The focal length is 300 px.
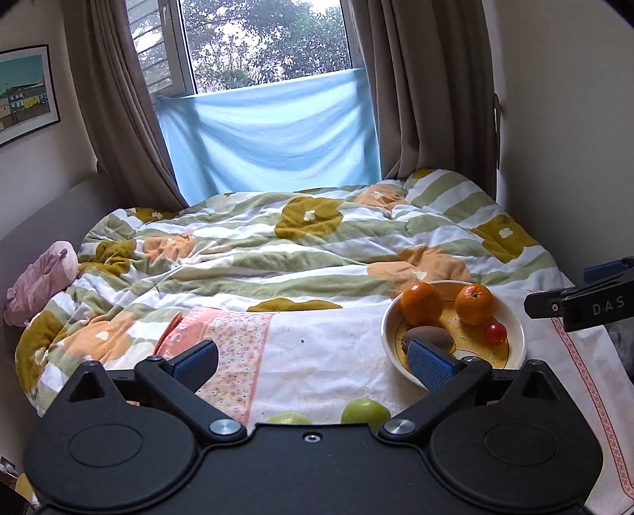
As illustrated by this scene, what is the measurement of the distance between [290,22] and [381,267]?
1345 mm

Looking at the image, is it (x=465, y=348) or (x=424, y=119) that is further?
(x=424, y=119)

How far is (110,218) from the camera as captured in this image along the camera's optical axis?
1174 millimetres

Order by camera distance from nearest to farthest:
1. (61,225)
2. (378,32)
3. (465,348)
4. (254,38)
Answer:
(465,348), (378,32), (61,225), (254,38)

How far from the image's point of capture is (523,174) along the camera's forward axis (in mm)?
1010

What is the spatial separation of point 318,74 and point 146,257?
118.9cm

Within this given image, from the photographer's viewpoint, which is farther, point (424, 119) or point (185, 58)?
point (185, 58)

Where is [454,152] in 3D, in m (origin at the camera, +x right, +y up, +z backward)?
(0.663, 0.575, -1.182)

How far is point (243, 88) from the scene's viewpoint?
1.295 metres

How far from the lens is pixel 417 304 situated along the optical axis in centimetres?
37.2

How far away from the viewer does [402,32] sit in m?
0.864

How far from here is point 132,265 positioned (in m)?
0.999

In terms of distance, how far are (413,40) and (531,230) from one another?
959 mm

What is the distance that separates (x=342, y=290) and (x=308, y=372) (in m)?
0.407

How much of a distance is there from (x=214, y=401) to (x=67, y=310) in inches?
32.91

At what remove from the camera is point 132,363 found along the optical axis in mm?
656

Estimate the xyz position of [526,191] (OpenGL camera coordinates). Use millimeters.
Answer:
(943, 370, -1015)

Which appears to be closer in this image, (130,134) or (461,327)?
(461,327)

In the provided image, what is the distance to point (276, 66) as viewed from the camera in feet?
4.092

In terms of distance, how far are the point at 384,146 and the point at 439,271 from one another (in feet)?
2.597

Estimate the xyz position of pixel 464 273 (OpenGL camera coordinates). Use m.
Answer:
(0.415, 0.005, -0.729)

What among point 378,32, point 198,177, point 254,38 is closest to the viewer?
point 378,32

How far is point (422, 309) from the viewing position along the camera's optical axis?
37.0cm
